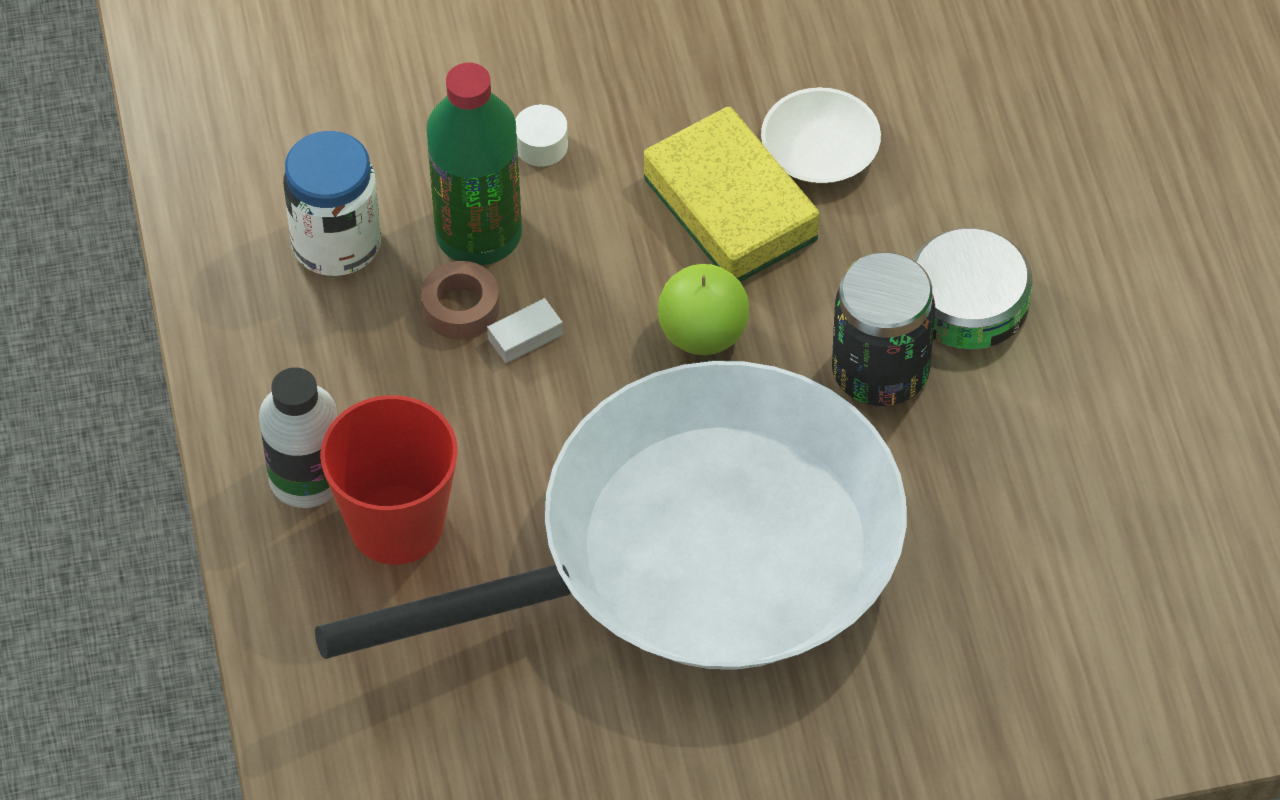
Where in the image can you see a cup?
(391, 475)

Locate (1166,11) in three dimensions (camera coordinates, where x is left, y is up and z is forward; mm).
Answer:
(-386, 285, 3043)

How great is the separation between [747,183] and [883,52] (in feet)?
0.587

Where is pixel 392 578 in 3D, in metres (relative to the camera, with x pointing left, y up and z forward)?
(0.166, -0.119, 2.777)

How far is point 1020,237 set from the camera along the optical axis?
9.613 ft

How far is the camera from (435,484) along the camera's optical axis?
2.791 m

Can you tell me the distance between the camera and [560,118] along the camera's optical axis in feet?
9.721

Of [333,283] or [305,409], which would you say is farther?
[333,283]

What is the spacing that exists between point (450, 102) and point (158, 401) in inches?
45.85

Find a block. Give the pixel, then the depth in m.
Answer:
[525, 330], 2.870 m

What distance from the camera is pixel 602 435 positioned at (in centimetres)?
280.4

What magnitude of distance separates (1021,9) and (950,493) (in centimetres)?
42.7

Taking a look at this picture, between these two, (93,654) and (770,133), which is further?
(93,654)

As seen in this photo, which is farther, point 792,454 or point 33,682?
point 33,682

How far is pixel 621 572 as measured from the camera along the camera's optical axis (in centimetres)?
277.4

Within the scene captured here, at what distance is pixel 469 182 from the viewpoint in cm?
284.0

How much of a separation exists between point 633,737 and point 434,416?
0.820 feet

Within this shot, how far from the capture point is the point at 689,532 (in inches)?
109.88

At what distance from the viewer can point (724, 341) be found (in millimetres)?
2845
